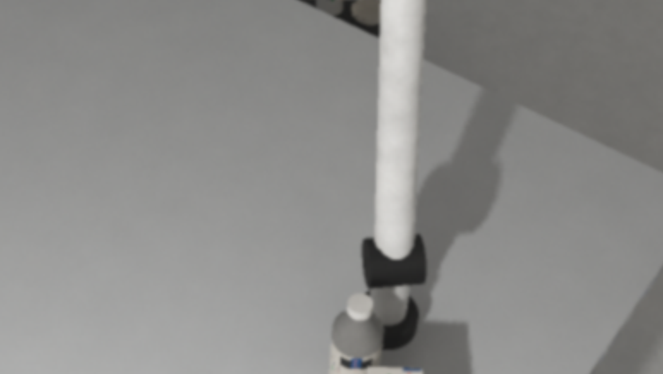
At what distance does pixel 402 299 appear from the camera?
1.322 metres

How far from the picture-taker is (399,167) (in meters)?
1.199

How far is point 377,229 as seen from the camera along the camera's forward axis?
1.262 metres

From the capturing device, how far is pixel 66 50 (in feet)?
5.856

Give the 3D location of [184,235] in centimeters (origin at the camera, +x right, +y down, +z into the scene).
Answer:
(-21.5, 7.2, 149.4)

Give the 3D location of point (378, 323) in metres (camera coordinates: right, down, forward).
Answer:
(0.057, 0.165, 1.240)

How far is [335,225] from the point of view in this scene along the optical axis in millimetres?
1520

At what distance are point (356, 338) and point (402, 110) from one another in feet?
0.918

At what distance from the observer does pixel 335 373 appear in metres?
1.280

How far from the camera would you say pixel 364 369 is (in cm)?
125.8

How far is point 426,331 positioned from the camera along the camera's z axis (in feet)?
4.566

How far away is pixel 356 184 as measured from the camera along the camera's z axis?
1582 mm

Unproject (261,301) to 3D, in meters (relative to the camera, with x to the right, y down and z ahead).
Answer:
(-0.097, 0.158, 1.416)
